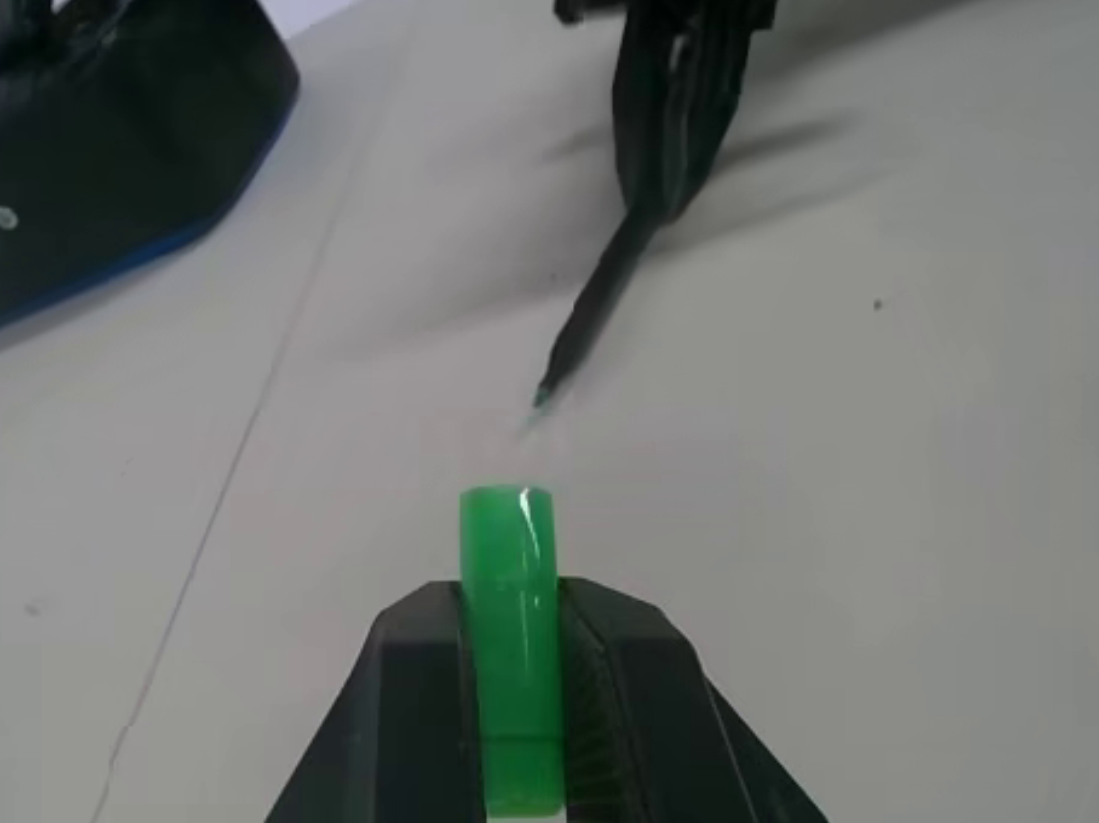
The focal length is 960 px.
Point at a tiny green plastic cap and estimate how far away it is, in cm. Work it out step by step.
Position in the image: (507, 519)
Edge pixels: (506, 486), (517, 815)
Size in pixels = sqrt((517 - 506)^2 + (815 - 486)^2) = 329 px
True size: about 3.1 cm
Distance from the camera = focal length * true size / size in pixels = 960 * 3.1 / 329 = 9.0 cm
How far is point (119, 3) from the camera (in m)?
0.488
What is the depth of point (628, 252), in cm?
29.8
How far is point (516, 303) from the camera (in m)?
0.323
